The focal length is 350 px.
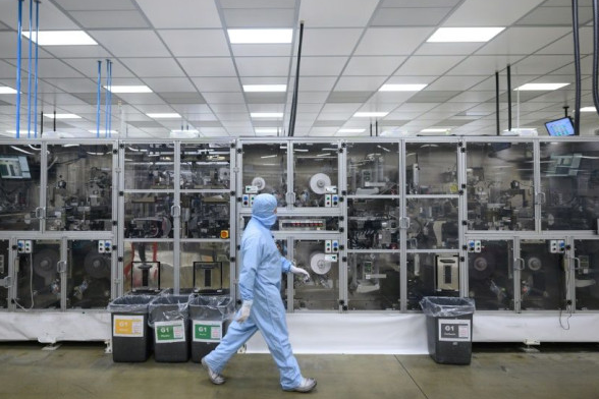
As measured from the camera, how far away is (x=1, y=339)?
9.71 feet

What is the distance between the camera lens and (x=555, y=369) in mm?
2927

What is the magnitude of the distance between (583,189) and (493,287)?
124 centimetres

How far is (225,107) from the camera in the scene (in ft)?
20.1

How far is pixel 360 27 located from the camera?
332 centimetres

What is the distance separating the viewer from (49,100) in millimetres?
5433

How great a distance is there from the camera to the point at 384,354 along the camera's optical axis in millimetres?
3096

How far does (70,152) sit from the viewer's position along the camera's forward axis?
3075mm

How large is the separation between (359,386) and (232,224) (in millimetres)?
1595

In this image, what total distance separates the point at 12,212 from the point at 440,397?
3.88 m

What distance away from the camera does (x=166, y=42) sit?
3.47 metres

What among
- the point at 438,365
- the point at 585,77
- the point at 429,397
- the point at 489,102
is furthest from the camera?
the point at 489,102

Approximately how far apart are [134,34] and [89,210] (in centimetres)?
178

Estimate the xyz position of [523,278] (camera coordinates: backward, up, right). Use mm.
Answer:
(-3419, -732, 2080)

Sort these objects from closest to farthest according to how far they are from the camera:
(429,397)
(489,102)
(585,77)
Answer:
1. (429,397)
2. (585,77)
3. (489,102)

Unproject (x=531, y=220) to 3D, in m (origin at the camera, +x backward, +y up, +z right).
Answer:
(-3.28, -0.18, 2.08)

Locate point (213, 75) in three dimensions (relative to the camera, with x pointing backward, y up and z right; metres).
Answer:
(-4.48, 1.65, -1.16)

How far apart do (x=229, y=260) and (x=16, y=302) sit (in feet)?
6.35

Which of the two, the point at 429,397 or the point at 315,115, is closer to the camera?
the point at 429,397

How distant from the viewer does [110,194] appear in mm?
3043

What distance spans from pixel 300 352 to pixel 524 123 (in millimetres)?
7540

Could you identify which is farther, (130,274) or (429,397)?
(130,274)

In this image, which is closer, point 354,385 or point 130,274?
point 354,385
